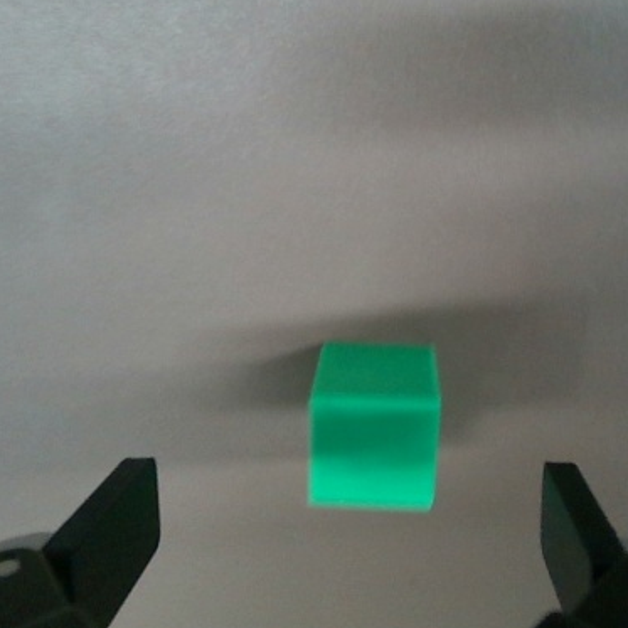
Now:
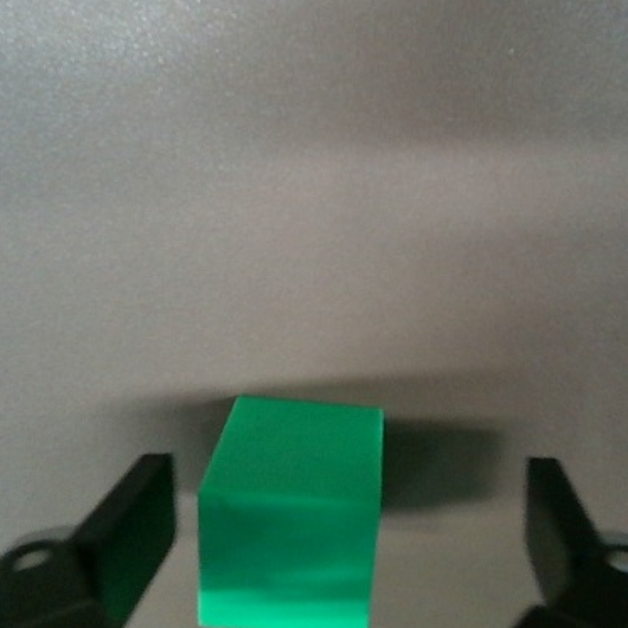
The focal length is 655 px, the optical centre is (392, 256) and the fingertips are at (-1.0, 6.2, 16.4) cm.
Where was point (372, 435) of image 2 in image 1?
[428, 364]
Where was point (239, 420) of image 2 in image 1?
[328, 356]
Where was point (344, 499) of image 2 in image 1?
[413, 403]
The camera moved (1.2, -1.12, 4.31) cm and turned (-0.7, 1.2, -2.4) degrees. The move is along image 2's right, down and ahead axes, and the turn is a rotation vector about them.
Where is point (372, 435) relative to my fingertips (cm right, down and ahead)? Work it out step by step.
Same point in image 1: (428, 364)
Lens distortion: small
Corrected for the turn = (428, 364) rotated by (0.7, -1.2, 2.4) degrees = (410, 357)
Disparity in y = 357 - 435 = -78 px
Pixels from centre = 357 - 256 = 101 px
Depth = (focal length * move down - pixels from centre * move ahead) / disparity = (655 * (-1.12) - 101 * 4.31) / (-78) = (-733.6 - 435.31) / (-78) = -1168.91 / (-78) = 15.0 cm
Right of the camera = (x - centre x) * depth / focal length = (372 - 392) * 15.0 / 655 = -0.5 cm
Down from the camera = (y - centre y) * depth / focal length = (435 - 256) * 15.0 / 655 = 4.1 cm
Offset = (right, down, depth) - fingertips = (-0.5, 4.1, 15.0) - (-1.0, 6.2, 16.4) = (0.5, -2.1, -1.4) cm
If I closed now, would that point be between the fingertips? no
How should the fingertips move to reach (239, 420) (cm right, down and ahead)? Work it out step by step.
Same point in image 1: (328, 356)
Lens distortion: small
Corrected for the turn = (328, 356) rotated by (0.7, -1.2, 2.4) degrees = (310, 345)
Disparity in y = 345 - 420 = -75 px
Pixels from centre = 345 - 256 = 89 px
Depth = (focal length * move down - pixels from centre * move ahead) / disparity = (655 * (-1.12) - 89 * 4.31) / (-75) = (-733.6 - 383.59) / (-75) = -1117.19 / (-75) = 14.9 cm
Right of the camera = (x - centre x) * depth / focal length = (239 - 392) * 14.9 / 655 = -3.5 cm
Down from the camera = (y - centre y) * depth / focal length = (420 - 256) * 14.9 / 655 = 3.7 cm
Offset = (right, down, depth) - fingertips = (-3.5, 3.7, 14.9) - (-1.0, 6.2, 16.4) = (-2.5, -2.5, -1.5) cm
If I closed now, would that point be between the fingertips? no
